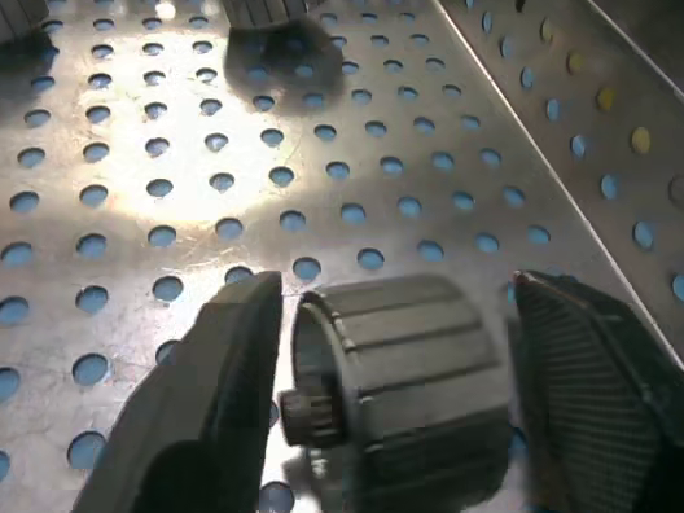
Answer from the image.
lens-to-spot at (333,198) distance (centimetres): 13.9
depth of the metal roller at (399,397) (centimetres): 7.9
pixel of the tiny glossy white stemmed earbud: Not in frame
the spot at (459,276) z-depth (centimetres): 12.7
